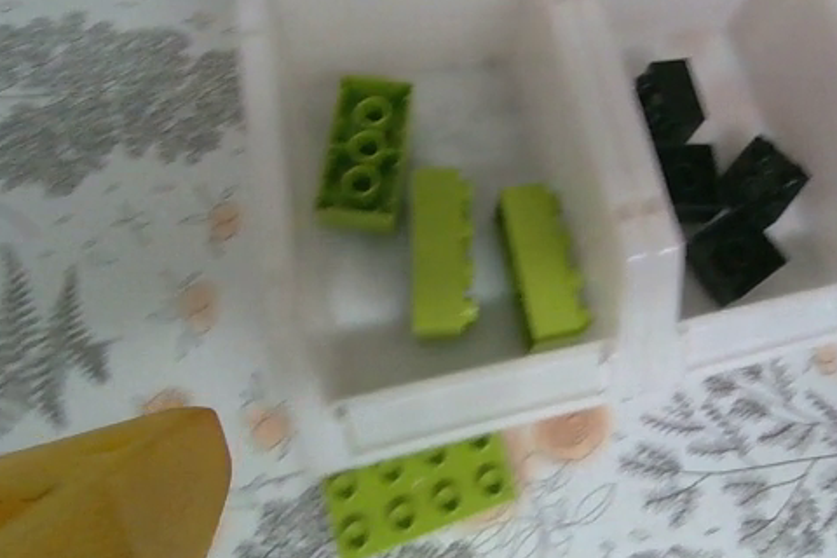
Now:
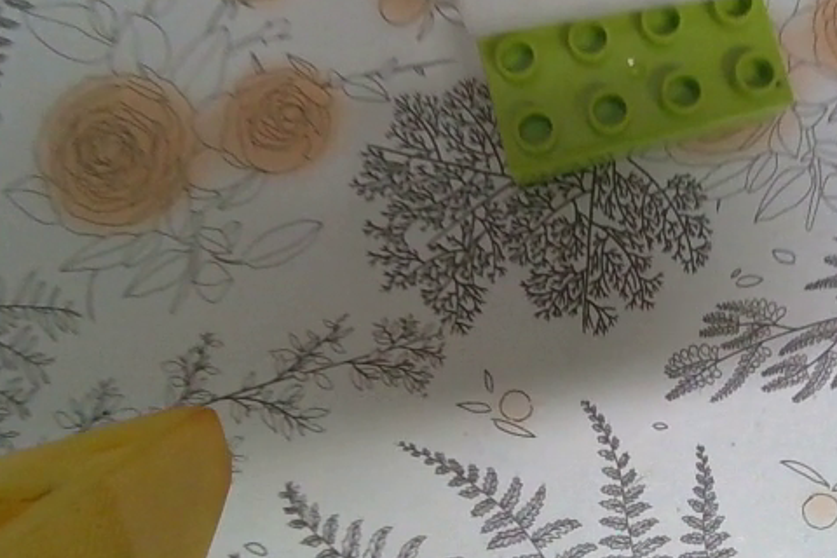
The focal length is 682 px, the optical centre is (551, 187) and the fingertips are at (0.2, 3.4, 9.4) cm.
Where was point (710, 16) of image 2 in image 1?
[465, 449]
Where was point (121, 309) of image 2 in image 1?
out of view
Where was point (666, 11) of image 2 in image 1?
[438, 450]
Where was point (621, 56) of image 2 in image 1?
[411, 478]
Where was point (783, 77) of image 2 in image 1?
[513, 477]
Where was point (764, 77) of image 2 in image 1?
[497, 487]
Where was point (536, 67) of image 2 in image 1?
[357, 493]
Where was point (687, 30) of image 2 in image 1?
[451, 458]
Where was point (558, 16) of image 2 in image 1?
[371, 462]
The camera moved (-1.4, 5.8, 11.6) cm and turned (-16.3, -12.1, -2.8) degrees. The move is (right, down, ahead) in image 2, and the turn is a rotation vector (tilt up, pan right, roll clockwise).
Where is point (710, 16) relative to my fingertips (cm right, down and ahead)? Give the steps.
In image 1: (465, 449)
Lens distortion: small
Without the rotation = (465, 449) rotated by (16.3, 12.1, 2.8) degrees = (604, 241)
Disparity in y = 241 - 16 = 225 px
Pixels from centre = 241 - 187 = 54 px
Depth = (focal length · move down - pixels from centre · move ahead) / disparity = (682 · 5.8 - 54 · 11.6) / 225 = (3955.6 - 626.4) / 225 = 3329.2 / 225 = 14.8 cm
Right of the camera = (x - centre x) · depth / focal length = (710 - 551) · 14.8 / 682 = 3.5 cm
Down from the camera = (y - centre y) · depth / focal length = (16 - 187) · 14.8 / 682 = -3.7 cm
Offset = (right, down, depth) - fingertips = (3.5, -3.7, 14.8) - (0.2, 3.4, 9.4) = (3.3, -7.1, 5.4) cm
Between the fingers? no
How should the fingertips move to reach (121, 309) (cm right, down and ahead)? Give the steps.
In image 1: out of view, so can't triangulate
Estimated depth ≈ 16.3 cm
Right of the camera = (x - centre x) · depth / focal length = (121 - 551) · 16.3 / 682 = -10.3 cm
Down from the camera = (y - centre y) · depth / focal length = (309 - 187) · 16.3 / 682 = 2.9 cm
Offset = (right, down, depth) - fingertips = (-10.3, 2.9, 16.3) - (0.2, 3.4, 9.4) = (-10.5, -0.5, 6.9) cm
Between the fingers? no
